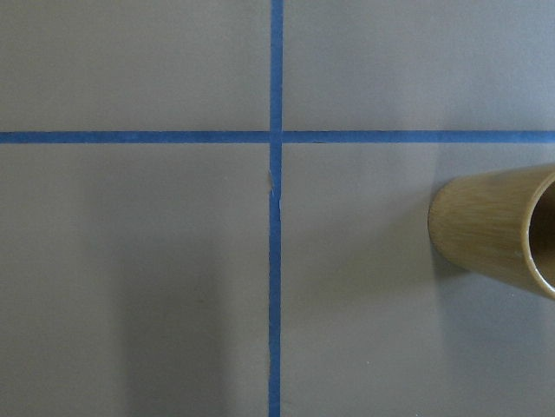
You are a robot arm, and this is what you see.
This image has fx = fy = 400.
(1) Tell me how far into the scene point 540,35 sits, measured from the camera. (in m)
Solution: That's 0.337 m.
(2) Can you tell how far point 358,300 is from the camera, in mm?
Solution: About 343 mm from the camera.
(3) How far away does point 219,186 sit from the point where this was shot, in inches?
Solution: Somewhere near 13.3 in.
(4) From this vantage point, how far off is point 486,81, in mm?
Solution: Roughly 338 mm.
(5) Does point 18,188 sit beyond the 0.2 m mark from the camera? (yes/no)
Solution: yes
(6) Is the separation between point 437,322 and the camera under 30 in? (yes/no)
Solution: yes
